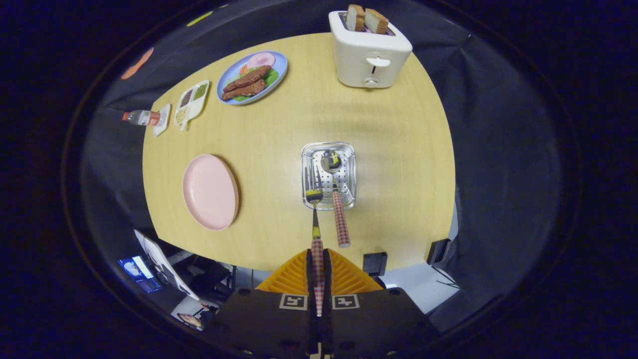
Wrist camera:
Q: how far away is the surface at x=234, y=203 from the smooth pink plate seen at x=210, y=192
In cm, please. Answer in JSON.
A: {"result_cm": 10.3}
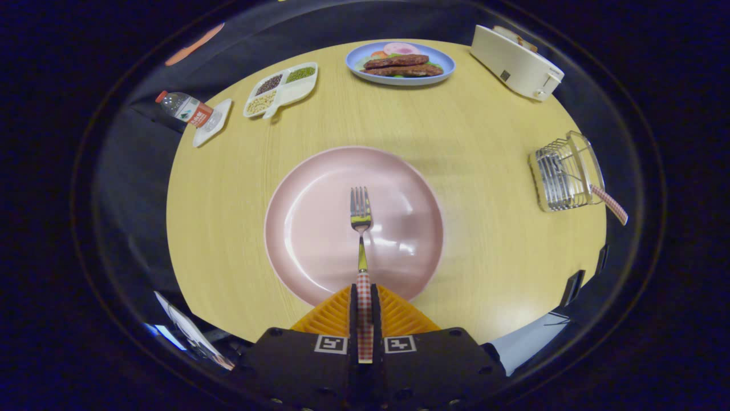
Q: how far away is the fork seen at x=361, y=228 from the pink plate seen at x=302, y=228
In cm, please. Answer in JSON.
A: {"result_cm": 7.1}
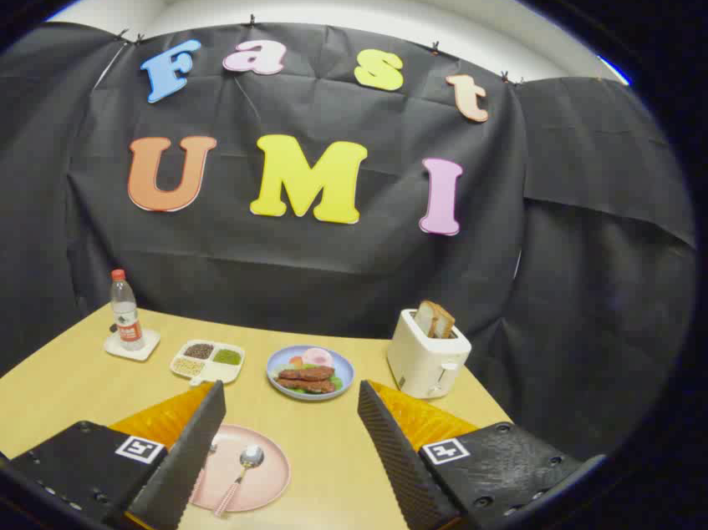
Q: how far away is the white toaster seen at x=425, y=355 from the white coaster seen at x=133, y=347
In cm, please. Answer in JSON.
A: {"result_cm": 65.1}
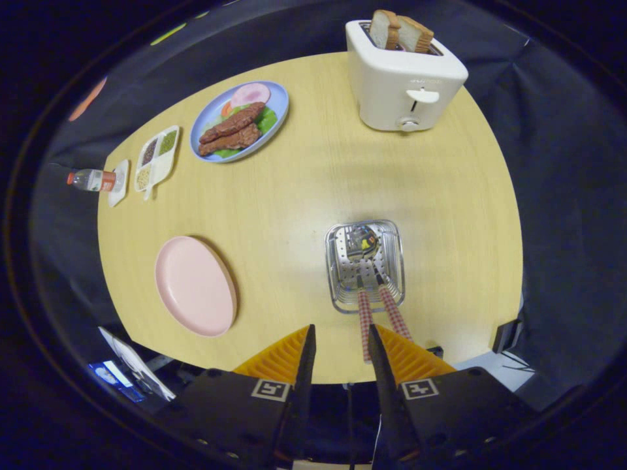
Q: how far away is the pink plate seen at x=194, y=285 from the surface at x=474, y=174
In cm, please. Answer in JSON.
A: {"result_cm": 54.2}
